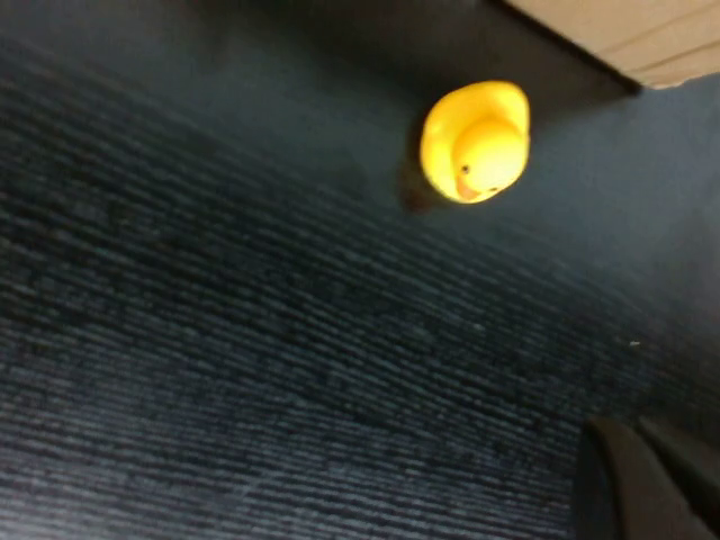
Going straight from the surface at x=374, y=164 to the surface at x=534, y=253 covers 9 cm.
Going straight from the surface at x=628, y=137 to the surface at x=69, y=405 covers 28 cm.
Going straight from the surface at x=235, y=23 to the surface at x=261, y=347 covers 13 cm.
Measured from the camera, the surface at x=235, y=23 is 27 cm away.
From the lens, the surface at x=374, y=164 is about 29 cm away.
Of the two, the surface at x=628, y=137 and the surface at x=261, y=347, the farther is the surface at x=628, y=137.
